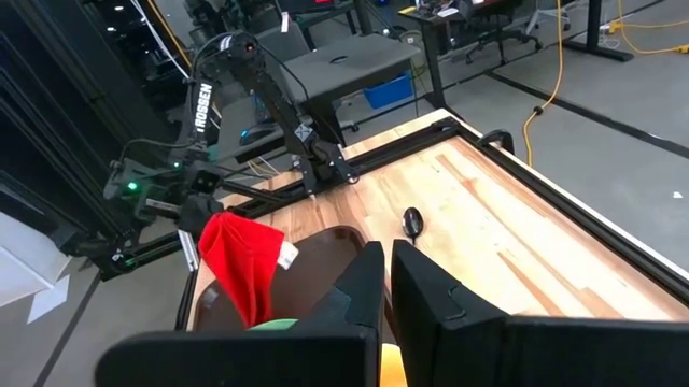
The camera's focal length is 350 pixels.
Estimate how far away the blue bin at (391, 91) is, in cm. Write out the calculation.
Real size ≈ 44.9 cm
Edge pixels: (367, 100), (411, 82)
Size in pixels = √((411 − 367)² + (100 − 82)²) = 48 px
Depth = focal length × real size ÷ size in pixels = 350 × 44.9 ÷ 48 = 327.4 cm
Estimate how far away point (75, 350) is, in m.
2.115
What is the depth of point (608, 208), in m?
1.657
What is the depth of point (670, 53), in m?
2.558
